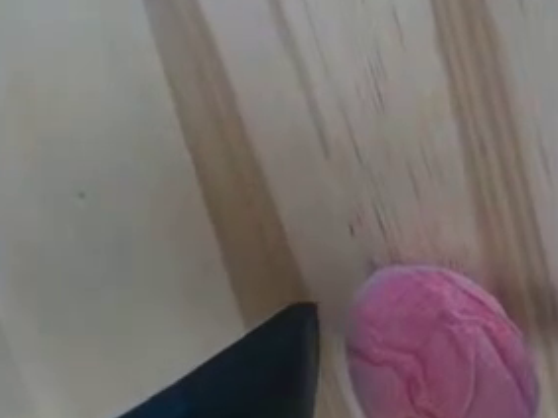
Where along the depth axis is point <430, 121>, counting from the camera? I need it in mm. 96 mm
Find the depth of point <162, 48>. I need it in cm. 10.1 cm
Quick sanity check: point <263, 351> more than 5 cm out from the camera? yes
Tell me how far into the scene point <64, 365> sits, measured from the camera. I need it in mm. 121 mm
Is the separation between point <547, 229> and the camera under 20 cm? yes
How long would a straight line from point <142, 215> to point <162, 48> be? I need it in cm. 2.7 cm
